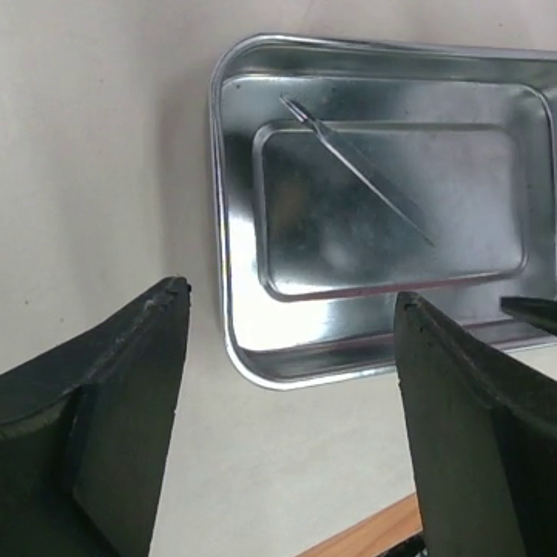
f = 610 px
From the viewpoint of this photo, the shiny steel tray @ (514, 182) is 36.8 cm away.
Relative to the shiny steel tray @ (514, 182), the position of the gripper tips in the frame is lower.
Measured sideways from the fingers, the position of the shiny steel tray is 13.3 cm right.
